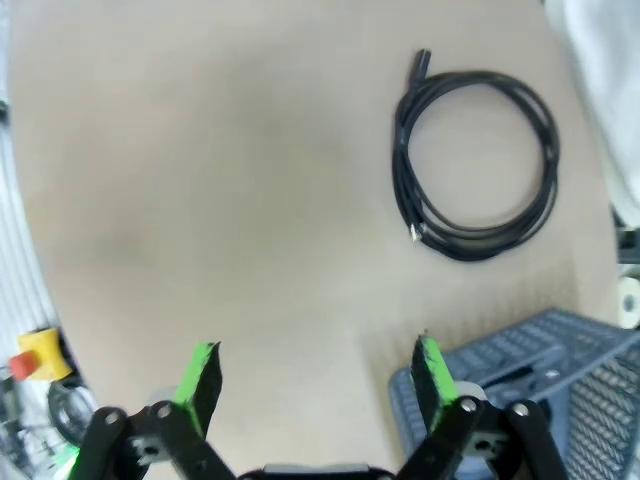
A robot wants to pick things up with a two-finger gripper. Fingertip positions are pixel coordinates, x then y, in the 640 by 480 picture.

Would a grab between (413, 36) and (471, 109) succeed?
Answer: Yes

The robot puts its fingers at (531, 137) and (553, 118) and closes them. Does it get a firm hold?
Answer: Yes

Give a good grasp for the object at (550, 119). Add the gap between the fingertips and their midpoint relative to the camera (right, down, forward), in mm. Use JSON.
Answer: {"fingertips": [[472, 113], [483, 55]], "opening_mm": 63, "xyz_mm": [143, -148, 281]}

